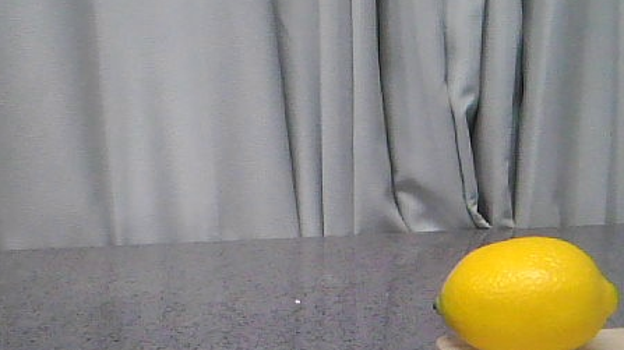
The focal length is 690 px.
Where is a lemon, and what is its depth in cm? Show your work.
Position in the image: (528, 297)
Edges: (476, 349), (578, 248)
Apparent span = √((578 - 476)² + (349 - 248)²) = 144 px
Real span ≈ 7.5 cm
Distance = focal length × real span / apparent span = 690 × 7.5 / 144 = 35.9 cm
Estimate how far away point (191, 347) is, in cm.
46.1
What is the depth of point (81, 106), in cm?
69.7
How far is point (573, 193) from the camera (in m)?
0.770
